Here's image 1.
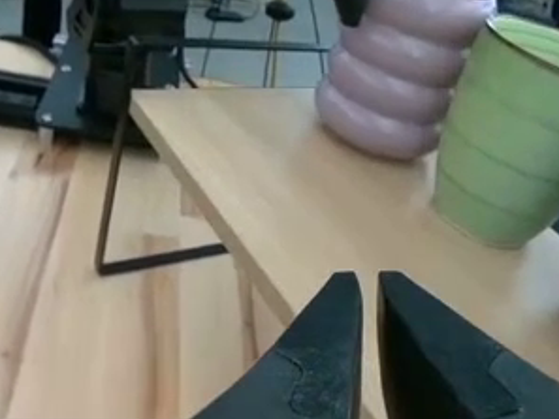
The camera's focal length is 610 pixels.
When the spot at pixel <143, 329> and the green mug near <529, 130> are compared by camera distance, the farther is the spot at pixel <143, 329>.
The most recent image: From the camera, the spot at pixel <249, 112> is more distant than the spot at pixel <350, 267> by 10.1 centimetres.
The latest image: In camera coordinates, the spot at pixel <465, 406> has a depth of 6.1 centimetres.
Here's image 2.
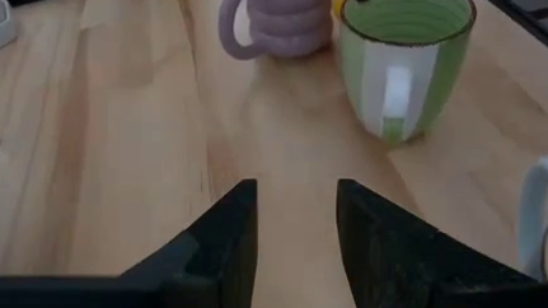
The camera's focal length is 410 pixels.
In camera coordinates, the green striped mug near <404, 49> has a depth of 25.0 centimetres.
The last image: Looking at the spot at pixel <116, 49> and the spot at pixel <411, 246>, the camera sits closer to the spot at pixel <411, 246>.
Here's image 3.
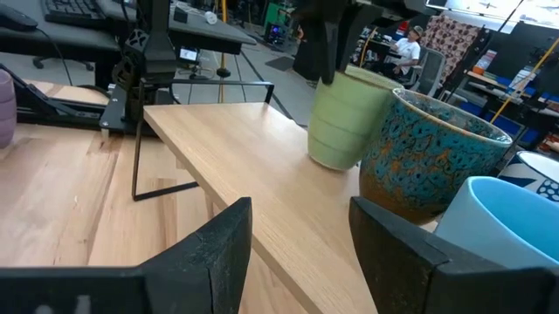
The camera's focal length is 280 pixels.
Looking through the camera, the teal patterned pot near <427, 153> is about 21.0 centimetres away.
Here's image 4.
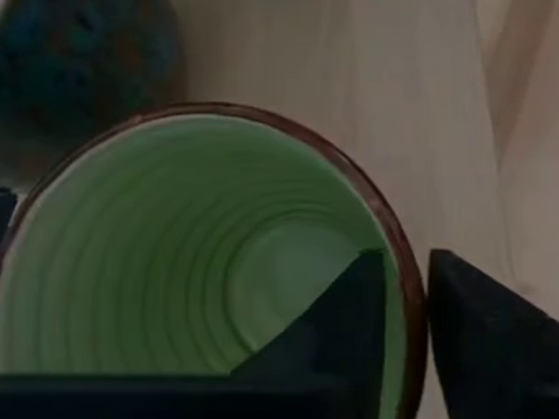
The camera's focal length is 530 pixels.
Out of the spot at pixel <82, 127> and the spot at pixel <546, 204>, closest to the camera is the spot at pixel <82, 127>.
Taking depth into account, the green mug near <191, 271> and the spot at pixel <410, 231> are 8.1 centimetres apart.
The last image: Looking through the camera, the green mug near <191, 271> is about 15.2 centimetres away.
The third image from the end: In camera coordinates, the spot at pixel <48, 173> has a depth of 35.6 centimetres.
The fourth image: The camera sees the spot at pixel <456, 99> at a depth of 19.0 centimetres.
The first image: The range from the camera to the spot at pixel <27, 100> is 57.1 centimetres.
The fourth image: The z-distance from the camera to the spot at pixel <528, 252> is 31.1 centimetres.
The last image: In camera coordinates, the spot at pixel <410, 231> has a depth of 19.0 centimetres.
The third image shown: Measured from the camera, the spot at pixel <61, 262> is 29.7 centimetres away.
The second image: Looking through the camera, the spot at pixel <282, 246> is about 28.7 centimetres away.
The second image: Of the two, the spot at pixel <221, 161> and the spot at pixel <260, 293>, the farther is the spot at pixel <221, 161>.
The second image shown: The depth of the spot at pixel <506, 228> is 27.8 centimetres.
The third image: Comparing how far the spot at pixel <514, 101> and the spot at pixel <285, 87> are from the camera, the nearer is the spot at pixel <514, 101>.
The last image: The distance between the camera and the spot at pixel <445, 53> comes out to 19.2 centimetres.
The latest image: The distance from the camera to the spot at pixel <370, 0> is 20.1 centimetres.
